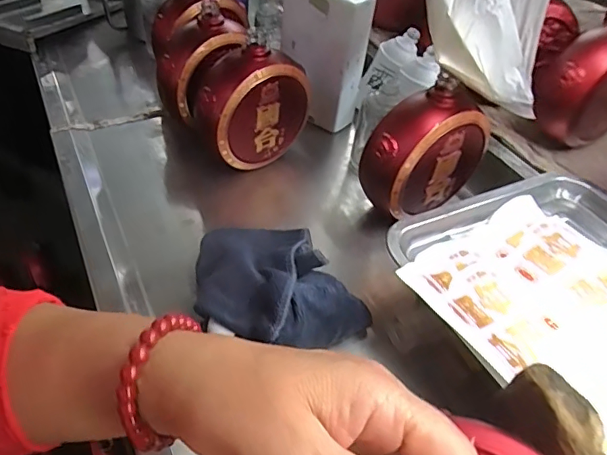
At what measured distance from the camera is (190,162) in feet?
2.13

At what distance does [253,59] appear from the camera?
0.51m

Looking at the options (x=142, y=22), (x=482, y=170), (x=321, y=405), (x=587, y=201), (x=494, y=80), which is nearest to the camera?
(x=321, y=405)

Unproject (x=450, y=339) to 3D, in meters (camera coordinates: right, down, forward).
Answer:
(0.122, 0.094, 0.423)

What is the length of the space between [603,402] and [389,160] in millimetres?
258

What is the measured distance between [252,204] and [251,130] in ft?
0.29

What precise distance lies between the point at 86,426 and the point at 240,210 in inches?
15.06

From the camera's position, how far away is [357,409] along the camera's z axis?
0.577ft

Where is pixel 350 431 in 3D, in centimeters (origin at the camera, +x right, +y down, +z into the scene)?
(1.6, 7.3, 17.7)

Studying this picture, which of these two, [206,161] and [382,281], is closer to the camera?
[382,281]

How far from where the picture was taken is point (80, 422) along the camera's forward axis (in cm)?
22.1

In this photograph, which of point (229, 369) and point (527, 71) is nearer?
point (229, 369)

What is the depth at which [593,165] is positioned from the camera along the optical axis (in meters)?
0.64

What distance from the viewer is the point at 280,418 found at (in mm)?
166

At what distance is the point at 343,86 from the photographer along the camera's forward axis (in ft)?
2.02

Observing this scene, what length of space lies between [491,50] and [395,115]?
114mm

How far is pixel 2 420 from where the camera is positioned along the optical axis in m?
0.23

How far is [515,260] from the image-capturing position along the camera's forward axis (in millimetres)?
463

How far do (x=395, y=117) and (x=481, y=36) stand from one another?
0.382ft

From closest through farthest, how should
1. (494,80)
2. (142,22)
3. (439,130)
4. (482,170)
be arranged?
(494,80) < (439,130) < (482,170) < (142,22)

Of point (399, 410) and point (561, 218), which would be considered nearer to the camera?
point (399, 410)

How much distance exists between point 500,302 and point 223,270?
0.775 ft

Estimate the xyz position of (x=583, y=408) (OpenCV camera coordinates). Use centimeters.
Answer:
(14.3, 9.4, 26.7)
